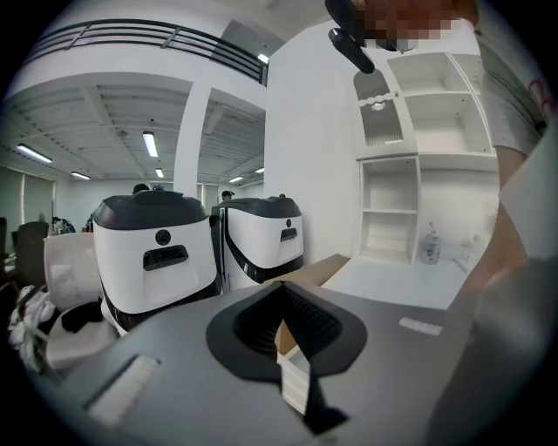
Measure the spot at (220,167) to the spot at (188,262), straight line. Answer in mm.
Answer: about 4454 mm
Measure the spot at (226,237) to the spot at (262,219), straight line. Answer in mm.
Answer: about 277 mm
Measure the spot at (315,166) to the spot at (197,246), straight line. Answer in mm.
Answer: about 984 mm
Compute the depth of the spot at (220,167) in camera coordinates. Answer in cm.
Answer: about 405.6 cm
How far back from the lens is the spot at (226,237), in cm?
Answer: about 76.8 cm
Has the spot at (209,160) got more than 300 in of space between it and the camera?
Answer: no
